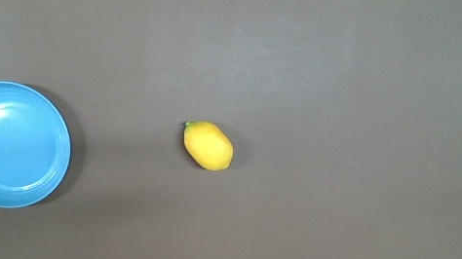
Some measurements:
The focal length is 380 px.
Next: overall length of the lemon. Measure in centimetres. -> Around 9.5cm.
What's the distance from my viewpoint to the blue plate seen at <3, 133>? Measure in centimetres. -> Around 60.3cm.
Is the lemon's width under 3.4cm? Reply YES or NO. -> NO.
